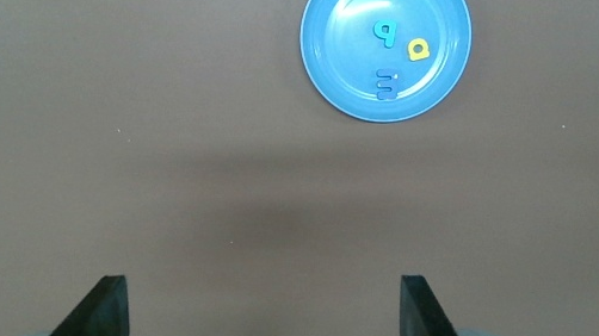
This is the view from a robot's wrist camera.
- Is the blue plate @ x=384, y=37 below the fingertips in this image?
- No.
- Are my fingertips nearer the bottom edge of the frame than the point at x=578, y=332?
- No.
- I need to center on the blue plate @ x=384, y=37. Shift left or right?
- The answer is right.
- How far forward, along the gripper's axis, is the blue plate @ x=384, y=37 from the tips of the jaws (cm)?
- About 39.4 centimetres, forward only.
